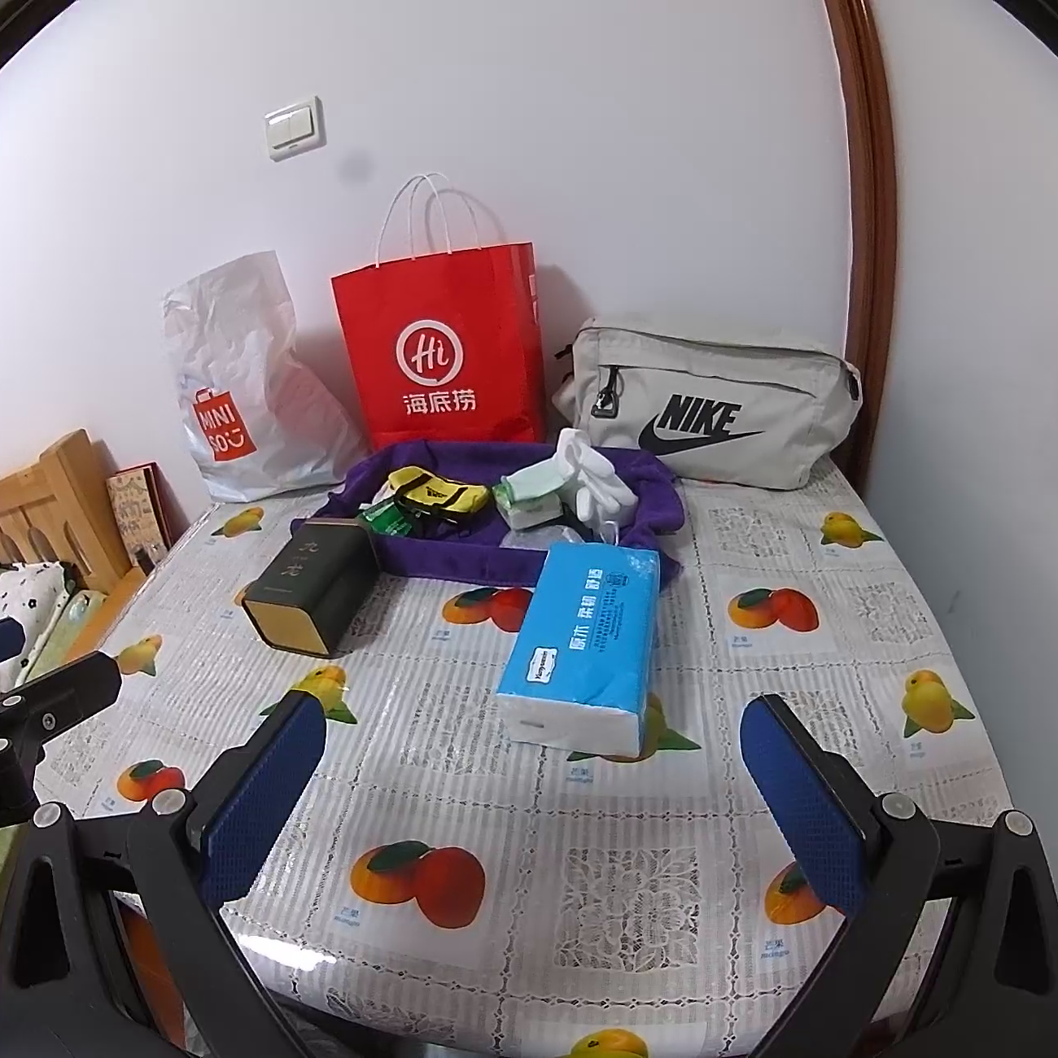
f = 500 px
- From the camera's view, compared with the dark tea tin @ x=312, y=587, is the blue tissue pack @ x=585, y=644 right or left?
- right
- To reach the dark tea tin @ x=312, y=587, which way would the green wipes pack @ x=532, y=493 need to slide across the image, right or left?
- left
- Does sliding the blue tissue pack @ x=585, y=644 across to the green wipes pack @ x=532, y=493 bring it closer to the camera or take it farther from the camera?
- farther
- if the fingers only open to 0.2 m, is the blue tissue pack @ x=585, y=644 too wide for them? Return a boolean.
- false
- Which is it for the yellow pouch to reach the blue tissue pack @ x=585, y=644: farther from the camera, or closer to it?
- closer
